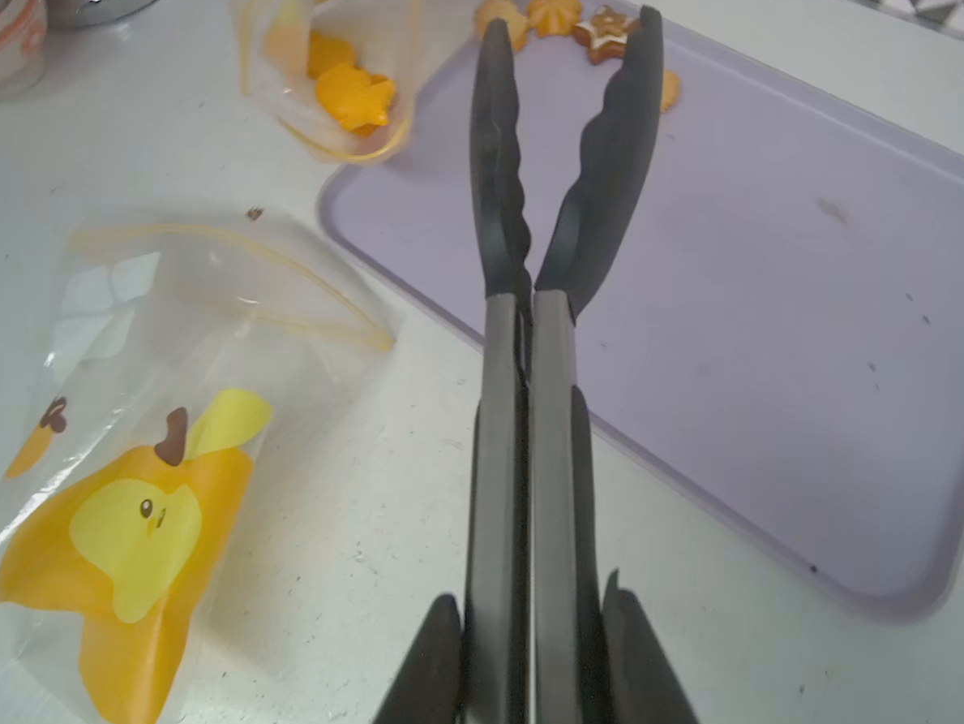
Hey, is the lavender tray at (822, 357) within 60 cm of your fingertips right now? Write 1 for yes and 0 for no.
1
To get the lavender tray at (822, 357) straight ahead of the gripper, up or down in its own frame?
down
